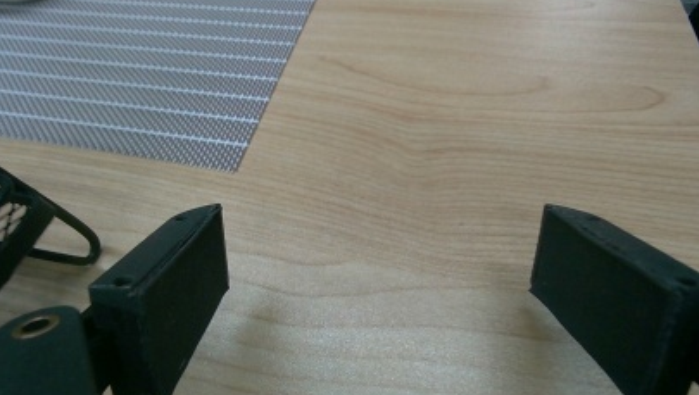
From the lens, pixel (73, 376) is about 0.047 metres away.
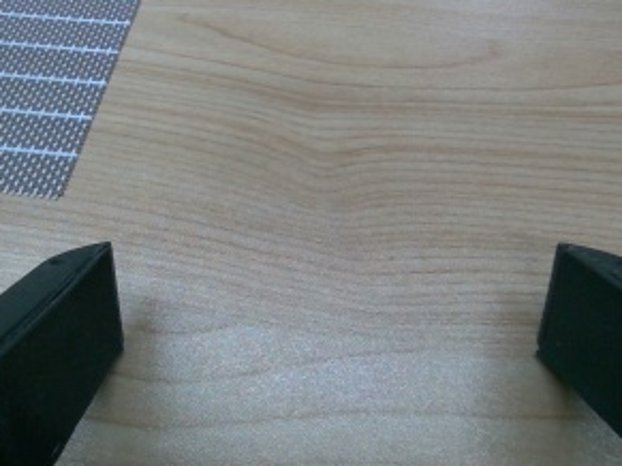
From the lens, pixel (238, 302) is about 0.102 metres away.
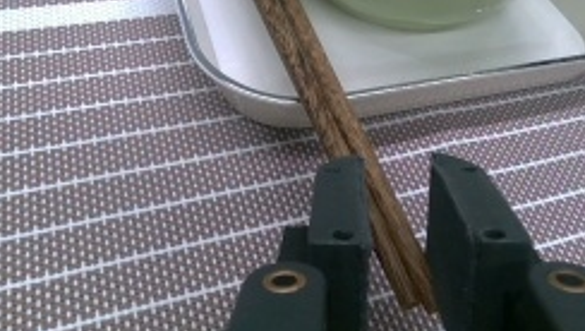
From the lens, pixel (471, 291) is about 0.074 metres away.
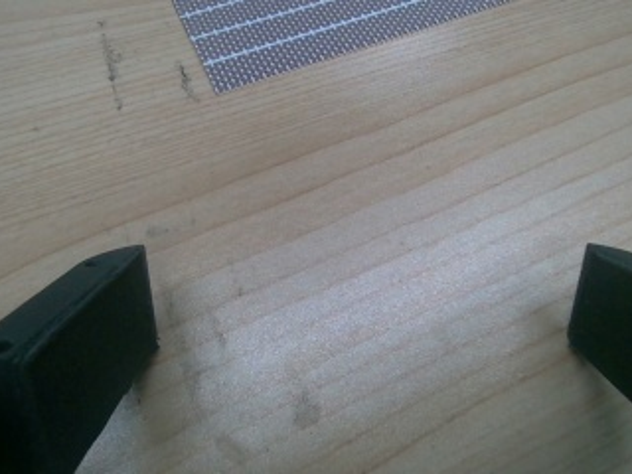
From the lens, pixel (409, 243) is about 0.108 metres away.
